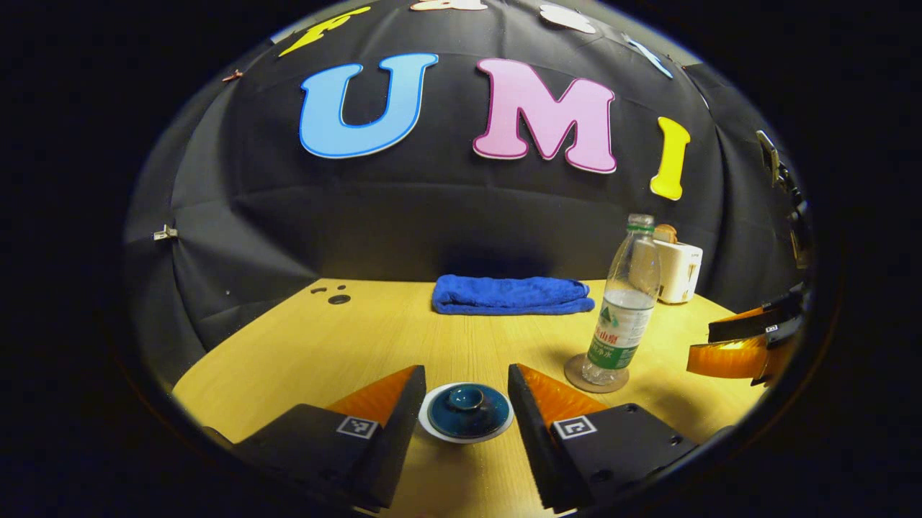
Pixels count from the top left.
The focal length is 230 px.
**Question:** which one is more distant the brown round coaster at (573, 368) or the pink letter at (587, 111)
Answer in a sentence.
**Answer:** The pink letter is the farther one.

